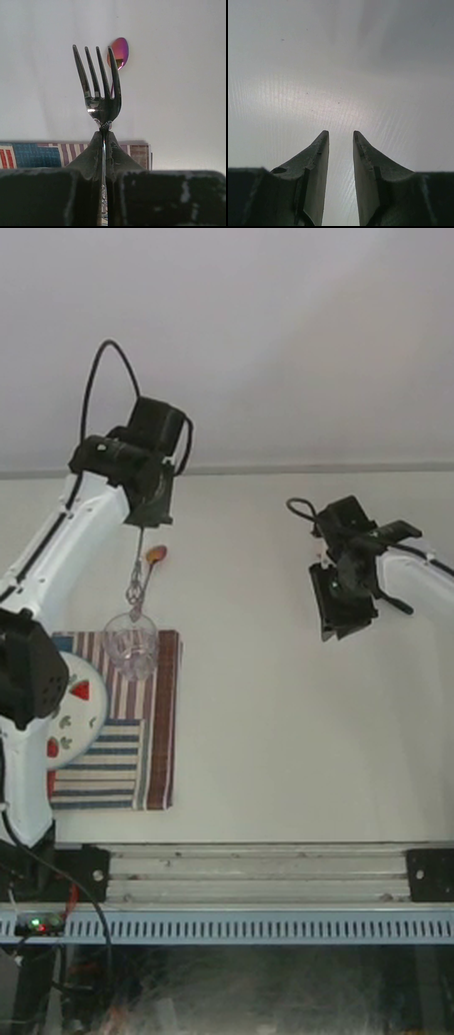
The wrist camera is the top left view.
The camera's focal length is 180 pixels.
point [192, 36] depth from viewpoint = 28.7 cm
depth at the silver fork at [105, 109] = 13.7 cm
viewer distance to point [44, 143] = 36.4 cm
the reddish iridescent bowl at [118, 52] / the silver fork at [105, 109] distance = 19.2 cm
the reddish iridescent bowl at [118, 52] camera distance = 30.2 cm
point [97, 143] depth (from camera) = 11.5 cm
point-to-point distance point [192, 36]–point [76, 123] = 24.8 cm
